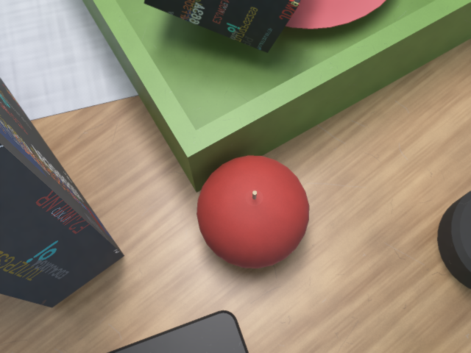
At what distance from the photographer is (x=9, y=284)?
293 mm

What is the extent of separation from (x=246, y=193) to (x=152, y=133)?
11.7 centimetres

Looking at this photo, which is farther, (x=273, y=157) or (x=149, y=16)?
(x=149, y=16)

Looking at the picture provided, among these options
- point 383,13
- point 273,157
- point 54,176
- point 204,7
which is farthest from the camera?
point 383,13

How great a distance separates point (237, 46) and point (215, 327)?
214 mm

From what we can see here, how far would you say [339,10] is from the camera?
1.417 feet

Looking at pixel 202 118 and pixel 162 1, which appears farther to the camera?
pixel 202 118

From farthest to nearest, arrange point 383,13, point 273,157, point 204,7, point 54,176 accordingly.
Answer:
point 383,13, point 273,157, point 204,7, point 54,176

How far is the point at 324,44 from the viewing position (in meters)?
0.439

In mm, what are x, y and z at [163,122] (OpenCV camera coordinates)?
(-47, -35, 362)

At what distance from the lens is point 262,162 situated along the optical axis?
349 millimetres

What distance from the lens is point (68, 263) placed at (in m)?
0.327

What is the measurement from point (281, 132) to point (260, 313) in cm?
12.5

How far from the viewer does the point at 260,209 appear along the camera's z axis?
33.2 cm

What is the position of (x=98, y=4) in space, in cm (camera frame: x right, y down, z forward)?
(-8.9, -11.3, 36.7)

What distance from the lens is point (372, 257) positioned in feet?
1.280

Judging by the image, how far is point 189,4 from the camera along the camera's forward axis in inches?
14.89

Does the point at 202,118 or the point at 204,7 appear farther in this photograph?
the point at 202,118

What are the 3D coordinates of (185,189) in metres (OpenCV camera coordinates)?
(-0.037, 0.009, 0.406)

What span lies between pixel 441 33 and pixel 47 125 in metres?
0.294

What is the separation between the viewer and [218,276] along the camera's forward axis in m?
0.386

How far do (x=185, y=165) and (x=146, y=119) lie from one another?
0.231 ft

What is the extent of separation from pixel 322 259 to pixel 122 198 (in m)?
0.149
